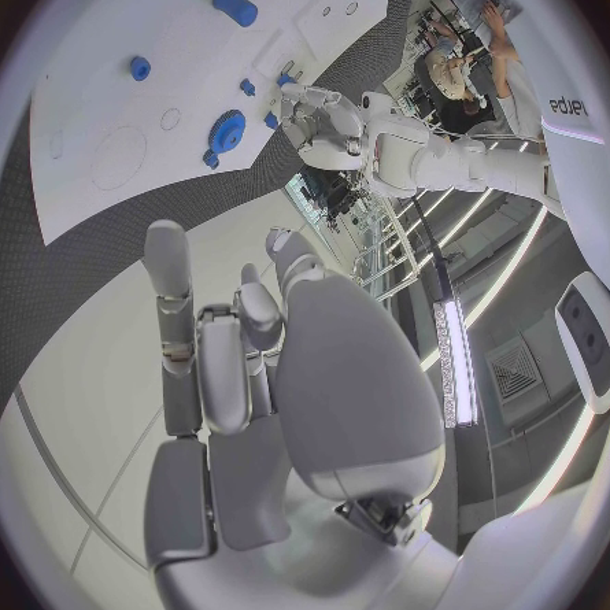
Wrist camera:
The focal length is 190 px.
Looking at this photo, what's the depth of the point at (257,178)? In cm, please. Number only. 48.8
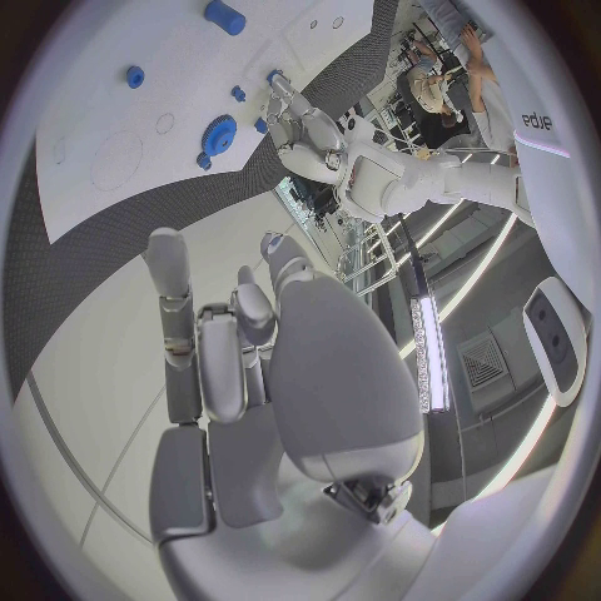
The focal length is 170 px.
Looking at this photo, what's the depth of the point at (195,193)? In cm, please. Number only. 30.8
